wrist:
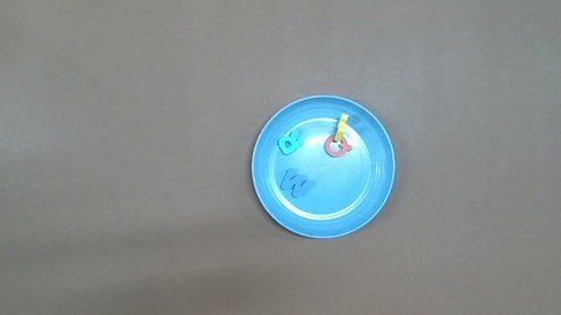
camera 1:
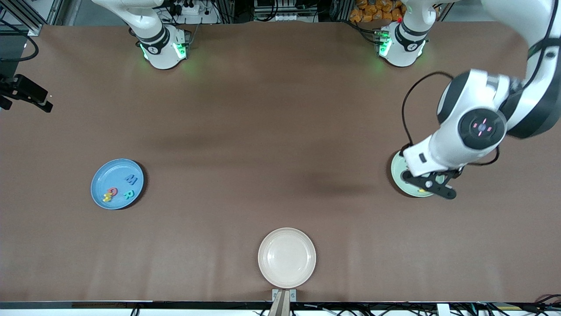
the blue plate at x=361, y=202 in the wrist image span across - 8 inches
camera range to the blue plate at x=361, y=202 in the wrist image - 25 inches
